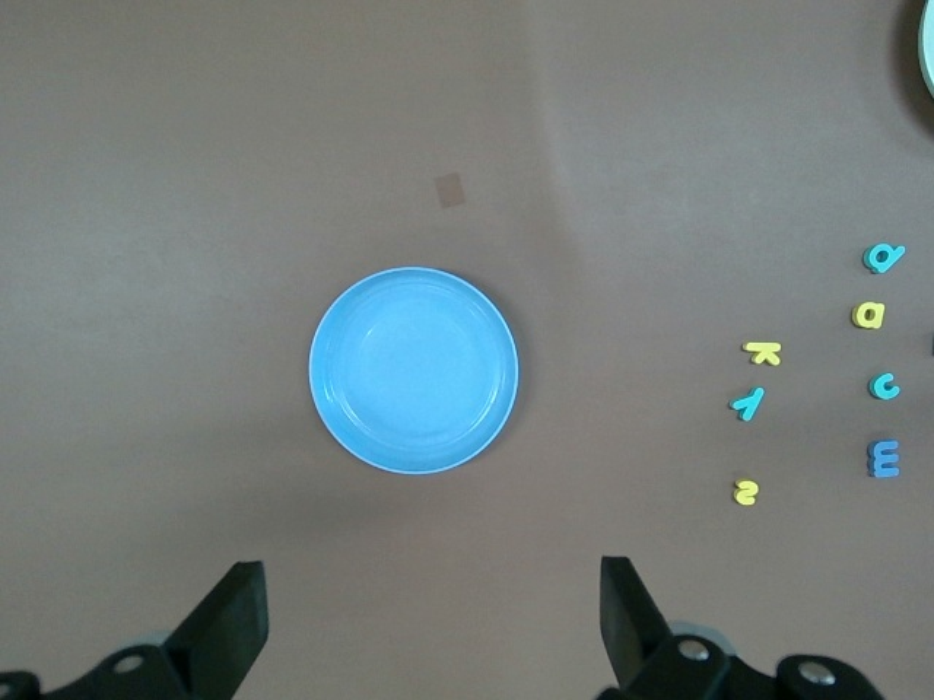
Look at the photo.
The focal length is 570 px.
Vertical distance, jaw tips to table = 39.5 centimetres
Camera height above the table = 55.1 centimetres
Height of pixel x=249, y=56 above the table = 0.0 centimetres
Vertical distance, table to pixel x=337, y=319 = 1.8 centimetres
